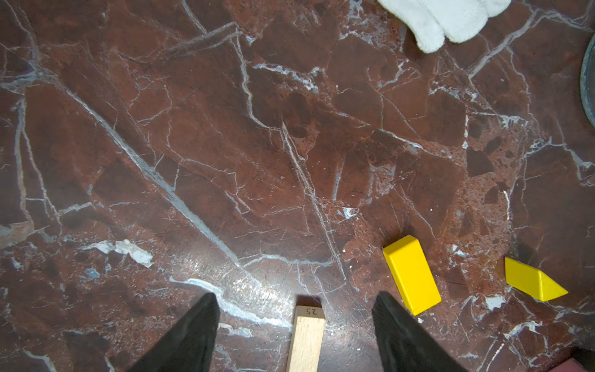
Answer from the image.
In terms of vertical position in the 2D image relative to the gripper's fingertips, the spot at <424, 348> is further down.
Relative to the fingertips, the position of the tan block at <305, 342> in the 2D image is lower.
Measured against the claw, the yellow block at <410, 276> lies right.
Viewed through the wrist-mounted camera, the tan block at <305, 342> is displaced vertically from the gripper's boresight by 0.104m down.
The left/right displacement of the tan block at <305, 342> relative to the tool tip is 0.008m to the right.
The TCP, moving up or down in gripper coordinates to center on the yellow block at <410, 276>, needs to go 0.060m down.
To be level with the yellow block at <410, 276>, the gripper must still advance 0.065m.
